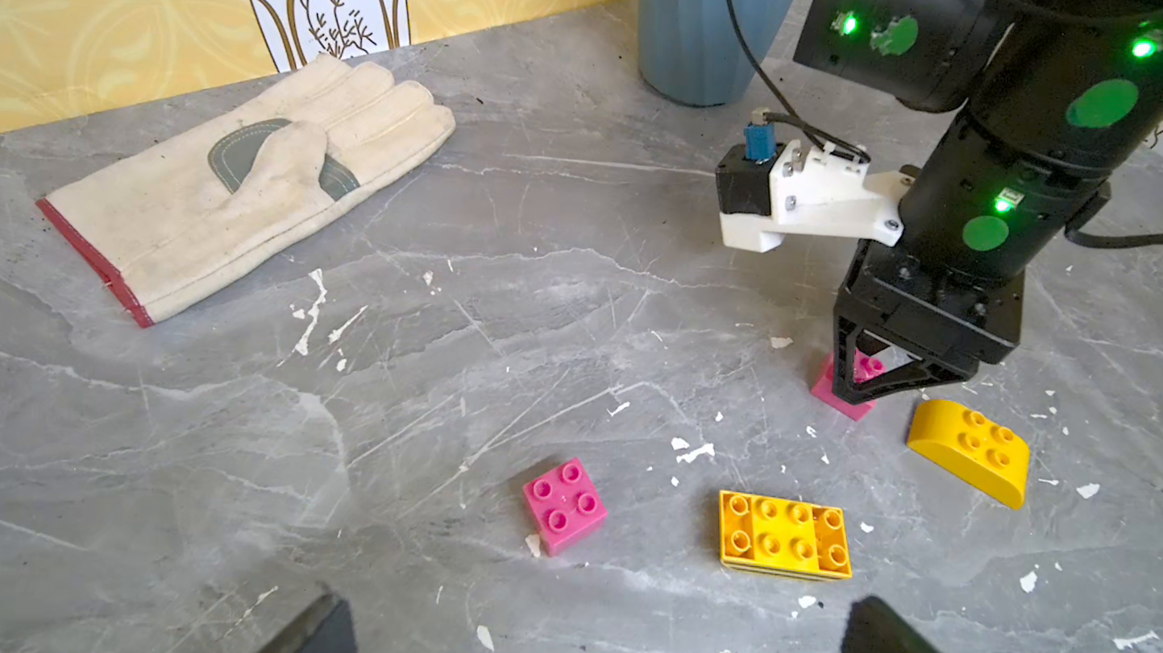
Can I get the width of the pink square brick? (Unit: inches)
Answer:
1.2 in
